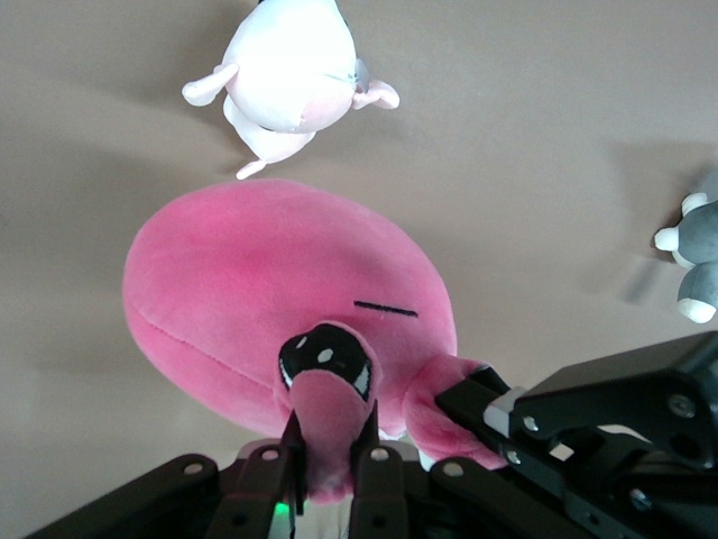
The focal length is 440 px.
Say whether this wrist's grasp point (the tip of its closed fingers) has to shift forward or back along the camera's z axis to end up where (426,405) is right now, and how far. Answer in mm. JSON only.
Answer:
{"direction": "forward", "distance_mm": 37}

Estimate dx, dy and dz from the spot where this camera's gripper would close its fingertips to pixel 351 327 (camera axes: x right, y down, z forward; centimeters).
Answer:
(0.6, -3.9, 3.0)

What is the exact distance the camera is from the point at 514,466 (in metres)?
0.182

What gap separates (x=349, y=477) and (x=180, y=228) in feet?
0.470

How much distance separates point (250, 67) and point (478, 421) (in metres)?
0.274

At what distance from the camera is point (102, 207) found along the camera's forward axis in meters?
0.445

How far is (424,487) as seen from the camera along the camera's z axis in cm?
11.2

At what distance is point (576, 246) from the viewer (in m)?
0.690

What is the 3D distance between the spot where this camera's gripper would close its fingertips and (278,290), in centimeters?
6.8

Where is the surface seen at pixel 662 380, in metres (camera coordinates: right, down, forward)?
(0.095, 0.033, 0.136)

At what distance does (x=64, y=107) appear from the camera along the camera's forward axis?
401 mm

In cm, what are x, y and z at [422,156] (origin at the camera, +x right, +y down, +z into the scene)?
(7.5, -14.6, 54.1)

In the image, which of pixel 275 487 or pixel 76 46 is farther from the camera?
pixel 76 46

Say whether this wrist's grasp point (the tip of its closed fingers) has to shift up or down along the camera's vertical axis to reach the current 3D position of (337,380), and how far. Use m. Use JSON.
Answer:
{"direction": "up", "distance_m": 0.026}

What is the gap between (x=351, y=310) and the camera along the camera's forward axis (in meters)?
0.197

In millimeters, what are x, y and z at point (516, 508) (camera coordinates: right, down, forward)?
(34, 52, 96)

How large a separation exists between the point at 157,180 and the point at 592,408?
0.444 m

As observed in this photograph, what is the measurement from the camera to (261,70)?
30.7 cm

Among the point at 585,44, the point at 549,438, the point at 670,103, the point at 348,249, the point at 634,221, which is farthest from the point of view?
the point at 634,221

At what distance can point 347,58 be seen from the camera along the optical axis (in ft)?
1.069

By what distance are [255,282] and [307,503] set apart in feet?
0.710

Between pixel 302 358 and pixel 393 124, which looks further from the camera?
pixel 393 124

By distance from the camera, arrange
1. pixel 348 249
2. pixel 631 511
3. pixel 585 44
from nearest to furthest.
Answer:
1. pixel 631 511
2. pixel 348 249
3. pixel 585 44

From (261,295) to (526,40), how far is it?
50.7 cm

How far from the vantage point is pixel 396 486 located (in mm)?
103

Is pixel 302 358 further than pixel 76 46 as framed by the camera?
No

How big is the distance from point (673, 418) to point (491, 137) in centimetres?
48.7
